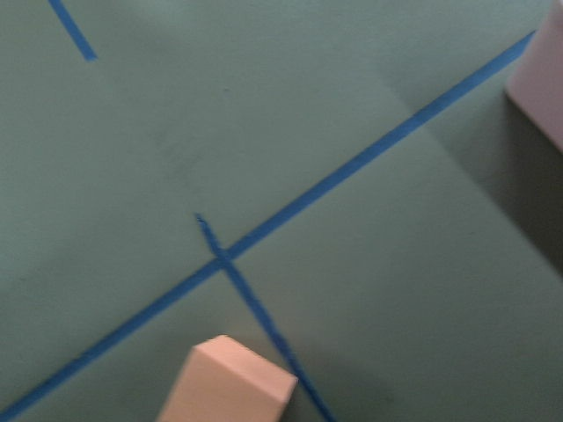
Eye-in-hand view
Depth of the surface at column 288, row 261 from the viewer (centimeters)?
30.0cm

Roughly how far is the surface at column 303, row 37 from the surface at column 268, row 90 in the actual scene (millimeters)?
52mm

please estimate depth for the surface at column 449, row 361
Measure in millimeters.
274mm

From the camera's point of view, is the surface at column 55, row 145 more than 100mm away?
yep

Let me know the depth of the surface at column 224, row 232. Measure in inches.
12.2in

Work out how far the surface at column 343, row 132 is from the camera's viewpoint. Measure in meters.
0.312m

